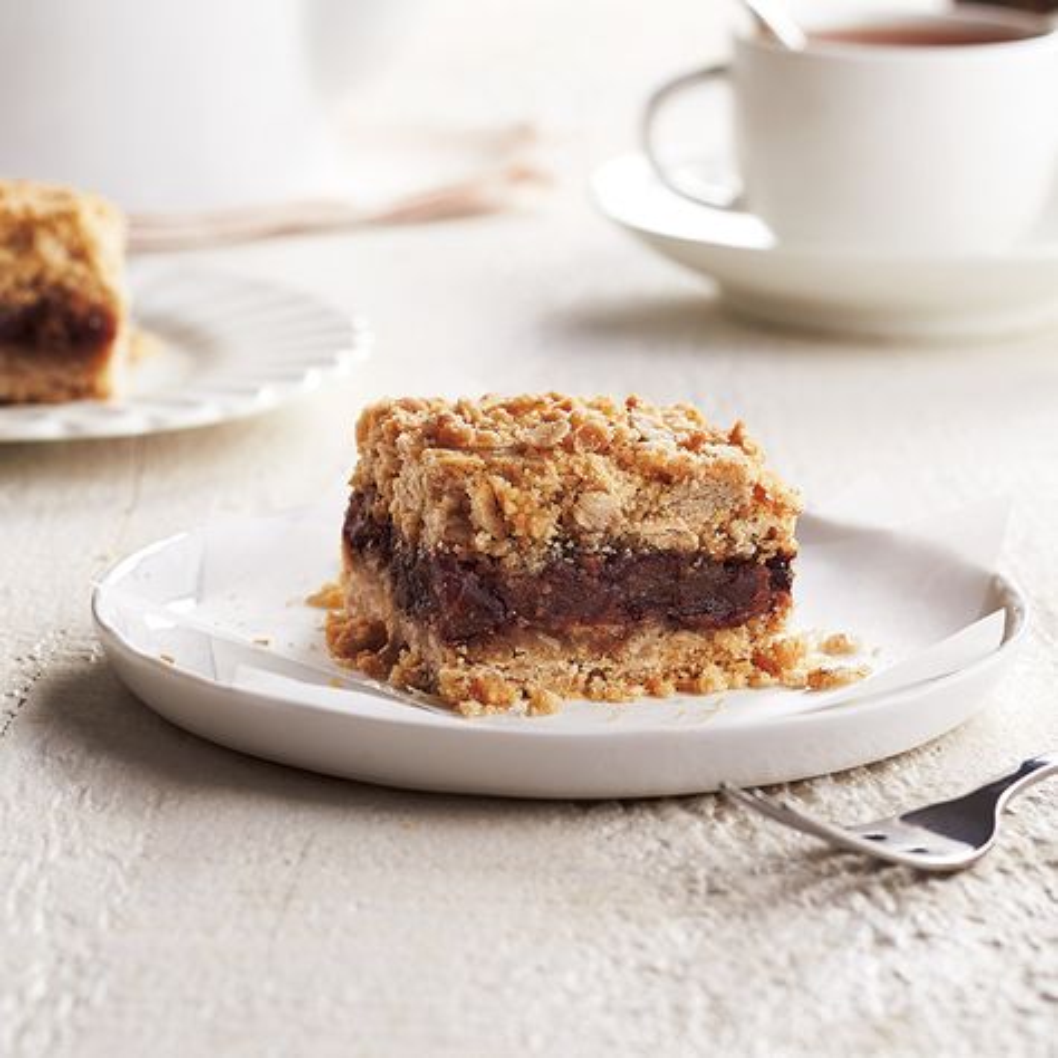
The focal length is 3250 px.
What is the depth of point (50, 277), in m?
0.792
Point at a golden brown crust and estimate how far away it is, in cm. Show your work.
Pixel: (543, 518)
Edges: (347, 541), (793, 554)
Apparent span = √((793 - 347)² + (554 - 541)²) = 446 px
True span ≈ 8.1 cm
Distance = focal length · true span / apparent span = 3250 · 8.1 / 446 = 59.0 cm
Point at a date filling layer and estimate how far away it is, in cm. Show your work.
Pixel: (563, 588)
Edges: (349, 552), (786, 601)
Apparent span = √((786 - 349)² + (601 - 552)²) = 440 px
True span ≈ 8.0 cm
Distance = focal length · true span / apparent span = 3250 · 8.0 / 440 = 59.1 cm
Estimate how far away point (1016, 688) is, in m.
0.607
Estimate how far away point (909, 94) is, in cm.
80.9
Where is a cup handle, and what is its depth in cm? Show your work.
Pixel: (652, 150)
Edges: (672, 79), (699, 204)
Apparent span = √((699 - 672)² + (204 - 79)²) = 128 px
True span ≈ 3.5 cm
Distance = focal length · true span / apparent span = 3250 · 3.5 / 128 = 88.9 cm
